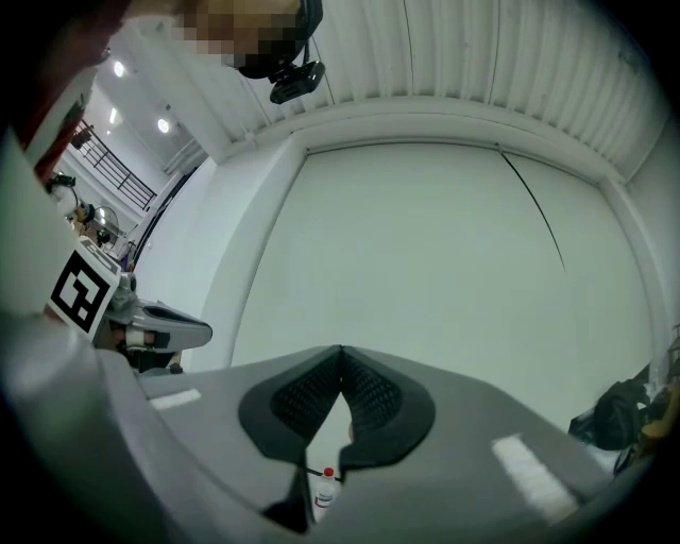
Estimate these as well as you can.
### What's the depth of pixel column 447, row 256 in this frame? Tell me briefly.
The camera is separated from pixel column 447, row 256 by 59.6 centimetres.

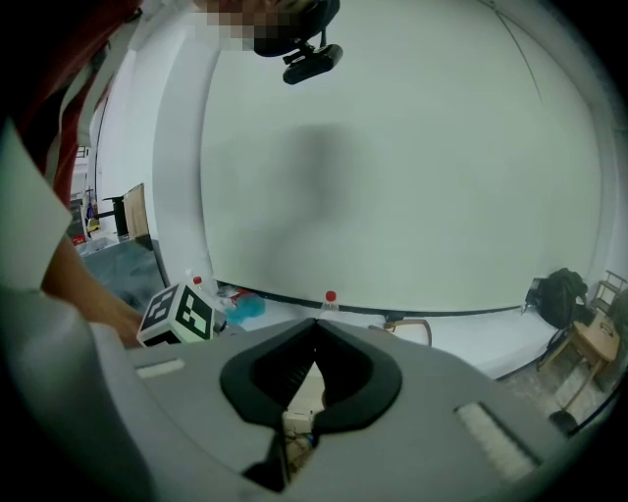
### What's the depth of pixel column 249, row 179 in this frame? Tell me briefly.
The camera is separated from pixel column 249, row 179 by 47.1 centimetres.

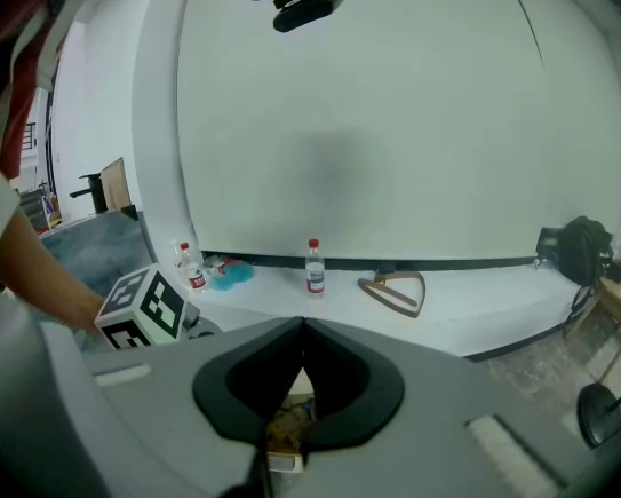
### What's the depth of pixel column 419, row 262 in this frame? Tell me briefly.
The camera is separated from pixel column 419, row 262 by 71.9 centimetres.

